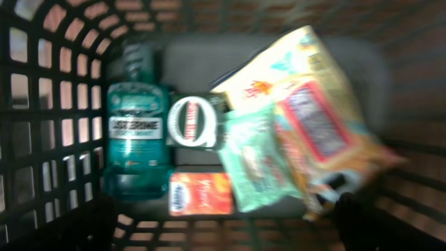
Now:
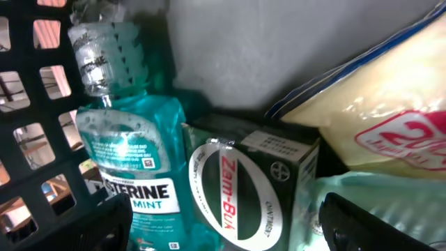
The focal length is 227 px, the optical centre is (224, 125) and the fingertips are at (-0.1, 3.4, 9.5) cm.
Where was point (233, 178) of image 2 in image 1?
[195, 110]
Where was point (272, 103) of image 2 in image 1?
[206, 89]
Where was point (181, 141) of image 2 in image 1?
[168, 101]
